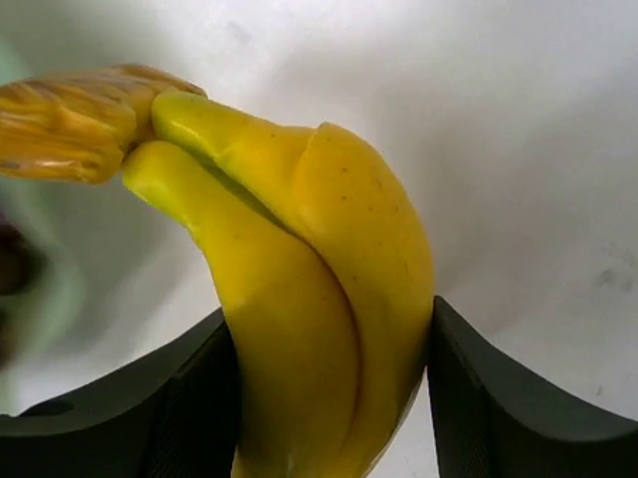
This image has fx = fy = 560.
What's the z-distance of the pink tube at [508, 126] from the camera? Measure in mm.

No pink tube visible.

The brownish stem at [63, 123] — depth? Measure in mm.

115

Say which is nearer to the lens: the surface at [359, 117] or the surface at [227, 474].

surface at [227, 474]

